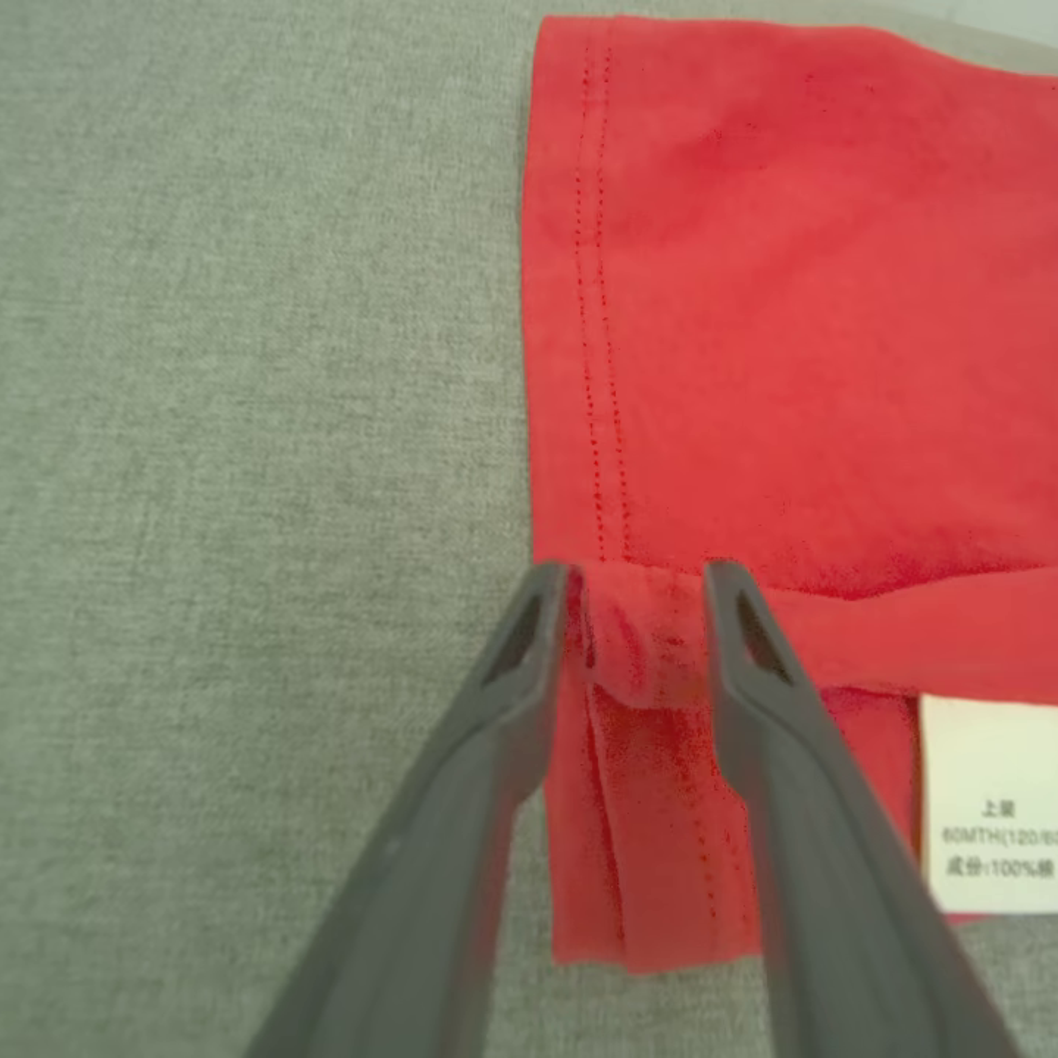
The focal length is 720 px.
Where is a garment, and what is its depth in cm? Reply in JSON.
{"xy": [935, 294], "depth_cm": 16.3}
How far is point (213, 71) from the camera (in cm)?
15.9
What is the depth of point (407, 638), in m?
0.12
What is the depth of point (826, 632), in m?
0.11
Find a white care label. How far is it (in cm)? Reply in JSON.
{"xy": [997, 801], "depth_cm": 10.5}
